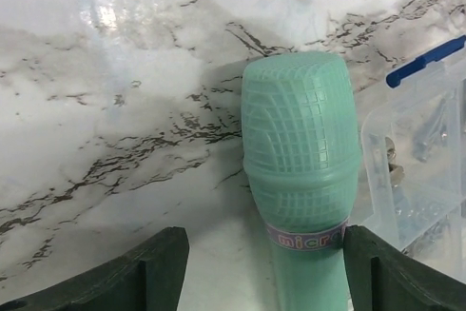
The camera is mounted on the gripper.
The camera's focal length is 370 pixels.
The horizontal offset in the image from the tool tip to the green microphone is 13 millimeters to the right.
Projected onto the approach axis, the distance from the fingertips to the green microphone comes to 13 millimeters.
